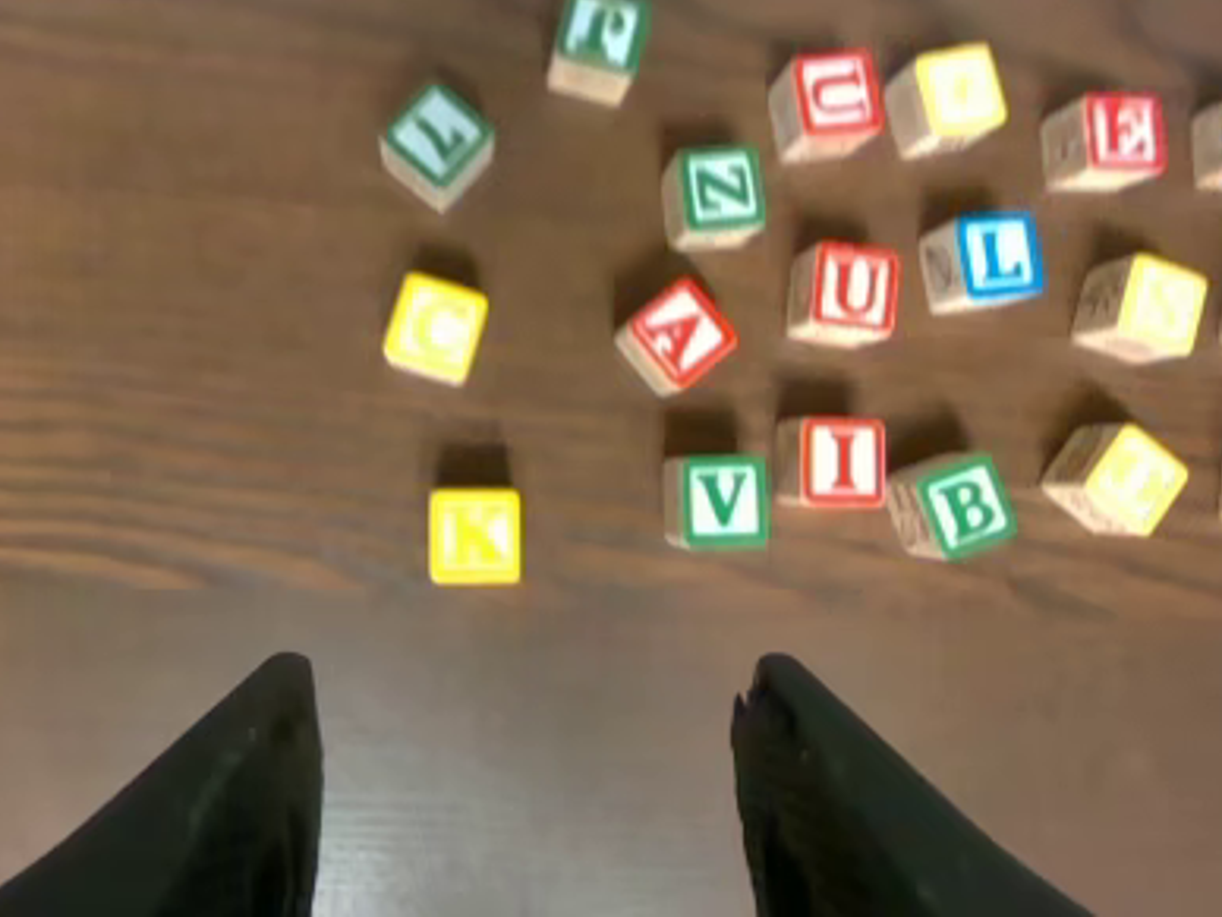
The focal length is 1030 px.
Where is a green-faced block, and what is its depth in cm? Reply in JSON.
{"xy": [719, 486], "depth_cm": 35.3}
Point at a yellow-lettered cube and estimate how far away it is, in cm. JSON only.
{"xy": [439, 307], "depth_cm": 35.3}
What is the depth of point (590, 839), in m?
0.363
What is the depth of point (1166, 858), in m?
0.378
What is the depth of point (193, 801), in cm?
6.6
